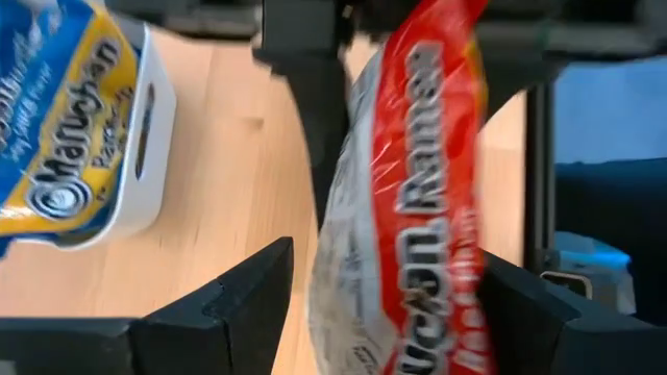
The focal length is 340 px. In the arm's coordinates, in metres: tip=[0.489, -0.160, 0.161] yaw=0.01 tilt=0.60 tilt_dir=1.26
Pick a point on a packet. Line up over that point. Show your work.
Packet: at (426, 188)
Going straight down, the gripper lands at: (367, 249)
Gap right in the picture ~ 0.002 m
Gap up in the picture ~ 0.012 m
Picture right, in the arm's axes = (cos(yaw), sin(yaw)) = (cos(0.01), sin(0.01)) = (1.000, 0.010)
Picture up, in the arm's axes = (-sin(yaw), cos(yaw)) = (-0.010, 1.000)
Move = gap right * picture right + gap up * picture up = 0.002 * (1.000, 0.010) + 0.012 * (-0.010, 1.000) = (0.002, 0.012) m
New position = tip + move = (0.489, -0.160) + (0.002, 0.012) = (0.491, -0.148) m
Length of the move = sqrt(0.002**2 + 0.012**2) = 0.012 m
Already lined up (within 0.02 m)? 0.012 < 0.02, so yes
